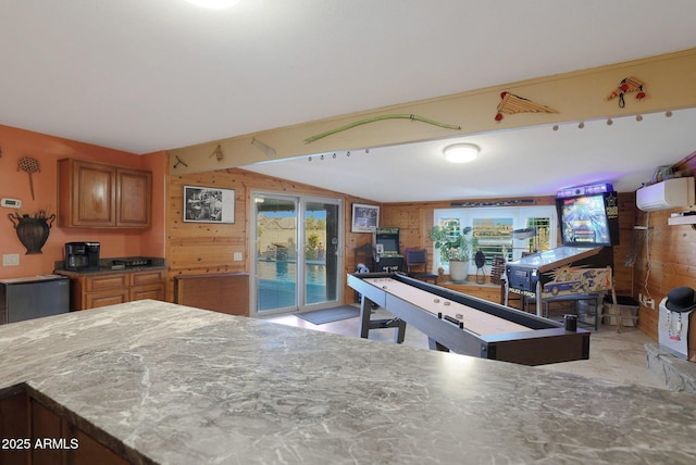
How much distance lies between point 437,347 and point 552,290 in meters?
2.68

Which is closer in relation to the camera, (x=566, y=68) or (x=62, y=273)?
(x=566, y=68)

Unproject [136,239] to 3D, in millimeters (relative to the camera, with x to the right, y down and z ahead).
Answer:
(-2728, 91, 4410)

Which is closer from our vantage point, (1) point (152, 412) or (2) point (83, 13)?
(1) point (152, 412)

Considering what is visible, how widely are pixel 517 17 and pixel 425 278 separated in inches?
197

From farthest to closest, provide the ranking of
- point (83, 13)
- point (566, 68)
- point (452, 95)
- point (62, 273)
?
point (62, 273), point (452, 95), point (566, 68), point (83, 13)

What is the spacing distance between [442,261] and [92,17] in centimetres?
602

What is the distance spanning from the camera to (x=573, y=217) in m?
5.05

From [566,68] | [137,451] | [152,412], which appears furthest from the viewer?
[566,68]

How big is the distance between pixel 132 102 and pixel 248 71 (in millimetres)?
1184

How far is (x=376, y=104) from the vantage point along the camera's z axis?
102 inches

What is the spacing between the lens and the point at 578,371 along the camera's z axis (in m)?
3.30

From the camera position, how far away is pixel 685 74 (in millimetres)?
1811

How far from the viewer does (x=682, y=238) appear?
12.4ft

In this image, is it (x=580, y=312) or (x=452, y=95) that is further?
(x=580, y=312)

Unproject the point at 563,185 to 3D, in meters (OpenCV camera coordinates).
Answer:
(3.09, -0.68, 4.90)

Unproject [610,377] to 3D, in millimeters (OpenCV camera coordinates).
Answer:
(2426, 1341, 3158)

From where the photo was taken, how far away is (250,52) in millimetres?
1904

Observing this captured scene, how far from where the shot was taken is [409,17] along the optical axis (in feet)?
5.15

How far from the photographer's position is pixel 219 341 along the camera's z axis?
1224mm

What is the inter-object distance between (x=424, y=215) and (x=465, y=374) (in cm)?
584

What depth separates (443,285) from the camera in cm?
612

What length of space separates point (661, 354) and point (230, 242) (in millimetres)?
5076
